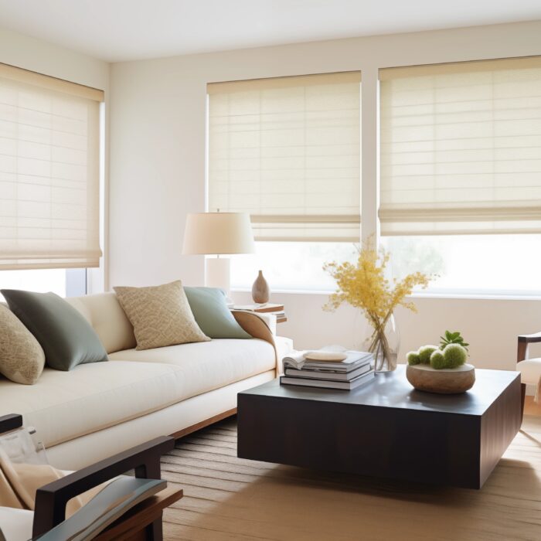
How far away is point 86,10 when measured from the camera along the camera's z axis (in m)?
5.54

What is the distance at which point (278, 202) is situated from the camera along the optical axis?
21.1 feet

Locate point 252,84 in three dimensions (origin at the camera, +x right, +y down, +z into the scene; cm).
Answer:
(-16, -168, 650)

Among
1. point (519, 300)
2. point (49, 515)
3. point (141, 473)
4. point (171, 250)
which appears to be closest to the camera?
point (49, 515)

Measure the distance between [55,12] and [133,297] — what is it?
8.40 feet

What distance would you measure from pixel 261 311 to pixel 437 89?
92.9 inches

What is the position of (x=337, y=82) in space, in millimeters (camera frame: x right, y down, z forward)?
(579, -1630, 6219)

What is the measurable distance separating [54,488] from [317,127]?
5129 mm

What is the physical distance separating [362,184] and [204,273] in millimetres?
1683

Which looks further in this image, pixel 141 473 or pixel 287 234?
pixel 287 234

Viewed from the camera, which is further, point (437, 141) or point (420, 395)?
point (437, 141)

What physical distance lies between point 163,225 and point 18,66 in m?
1.88

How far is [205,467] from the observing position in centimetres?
357

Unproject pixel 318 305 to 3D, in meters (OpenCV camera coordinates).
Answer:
(0.42, 0.31, 6.30)

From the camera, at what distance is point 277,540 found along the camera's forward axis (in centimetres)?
268

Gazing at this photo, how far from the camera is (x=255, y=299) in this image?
5.84 m

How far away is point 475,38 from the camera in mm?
5824

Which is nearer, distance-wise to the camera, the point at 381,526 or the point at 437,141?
the point at 381,526

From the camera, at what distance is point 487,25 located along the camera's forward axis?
5785 mm

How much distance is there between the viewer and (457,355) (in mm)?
3383

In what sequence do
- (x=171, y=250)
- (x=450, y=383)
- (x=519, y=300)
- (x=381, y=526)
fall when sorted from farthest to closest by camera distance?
(x=171, y=250), (x=519, y=300), (x=450, y=383), (x=381, y=526)

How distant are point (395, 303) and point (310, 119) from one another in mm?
2873

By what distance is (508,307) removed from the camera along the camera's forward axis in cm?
575
